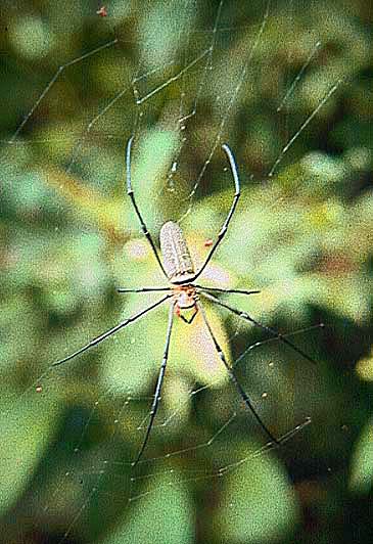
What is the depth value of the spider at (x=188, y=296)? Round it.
Approx. 63 cm

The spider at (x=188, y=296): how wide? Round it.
Approx. 9 cm

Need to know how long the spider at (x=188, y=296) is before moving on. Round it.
Approx. 14 cm

